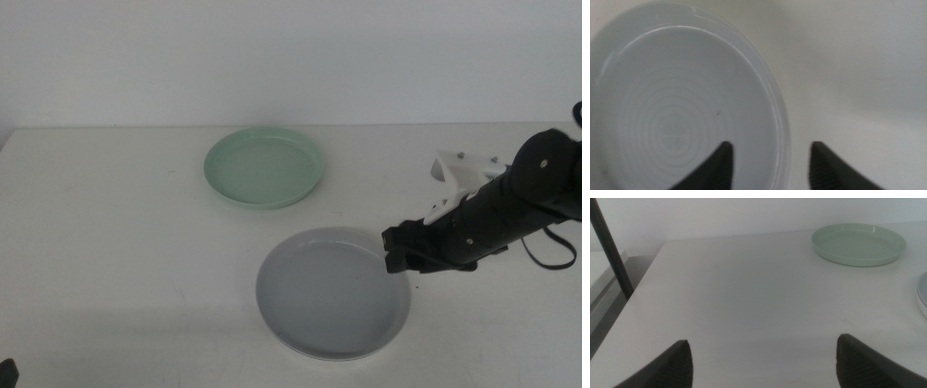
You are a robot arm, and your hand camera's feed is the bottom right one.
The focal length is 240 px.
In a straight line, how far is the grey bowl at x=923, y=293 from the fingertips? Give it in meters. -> approximately 0.355 m
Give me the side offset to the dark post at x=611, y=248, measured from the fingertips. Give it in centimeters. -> left 23.0 cm
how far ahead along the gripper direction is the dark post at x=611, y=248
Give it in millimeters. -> approximately 271 mm
